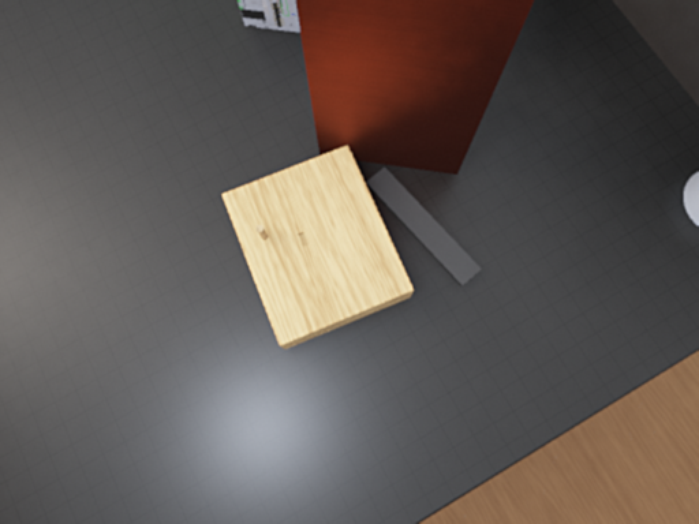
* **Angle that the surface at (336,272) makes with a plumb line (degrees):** 90
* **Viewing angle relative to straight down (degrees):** 14
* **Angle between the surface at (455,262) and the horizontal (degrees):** 1
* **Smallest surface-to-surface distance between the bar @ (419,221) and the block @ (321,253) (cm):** 0.5
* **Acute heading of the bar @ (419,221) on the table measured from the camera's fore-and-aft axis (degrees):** 37
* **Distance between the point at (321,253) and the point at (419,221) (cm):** 8.3
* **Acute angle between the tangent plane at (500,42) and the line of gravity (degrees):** 0
